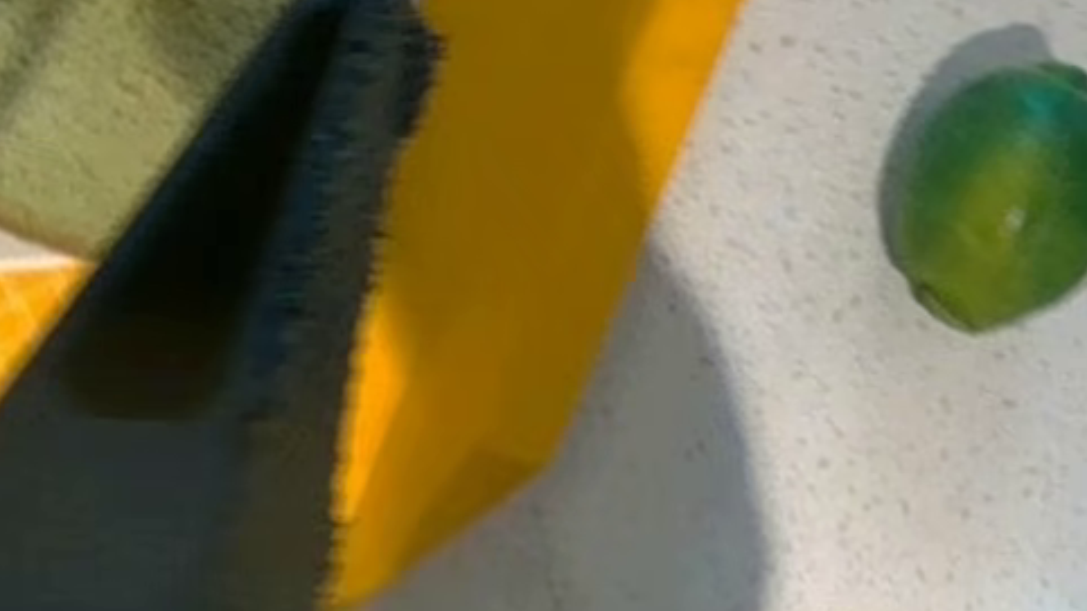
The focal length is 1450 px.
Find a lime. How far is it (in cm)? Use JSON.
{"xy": [1002, 204], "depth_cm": 42.8}
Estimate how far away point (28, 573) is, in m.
0.07
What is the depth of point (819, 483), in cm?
47.9
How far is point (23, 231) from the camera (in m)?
0.34
